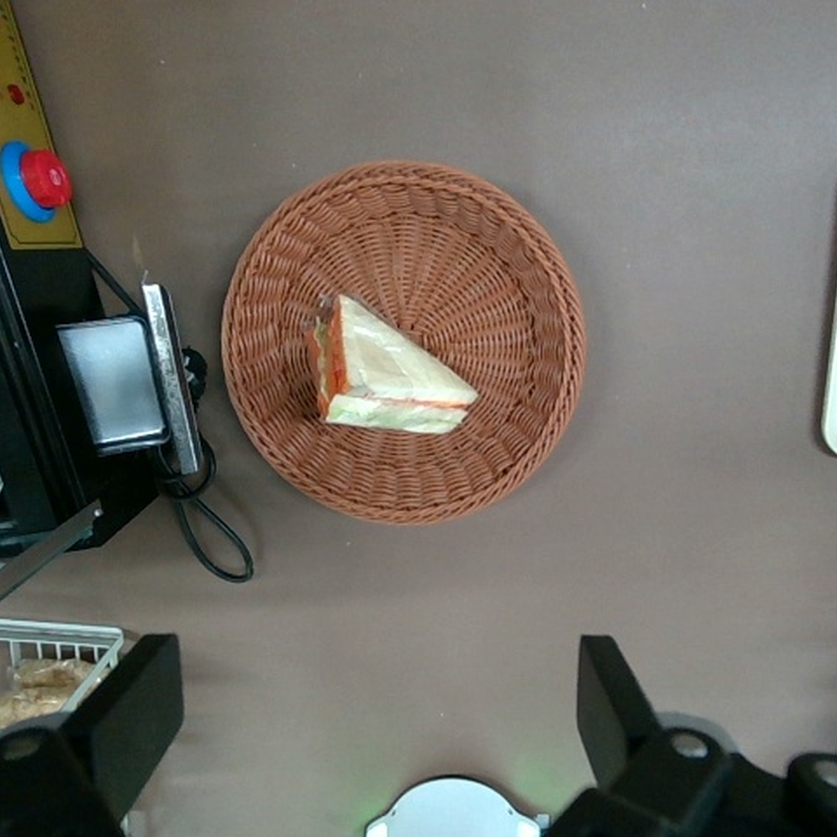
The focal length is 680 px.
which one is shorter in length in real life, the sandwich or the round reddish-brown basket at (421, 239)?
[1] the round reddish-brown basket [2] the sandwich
2
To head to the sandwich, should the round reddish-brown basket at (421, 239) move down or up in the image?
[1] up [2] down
2
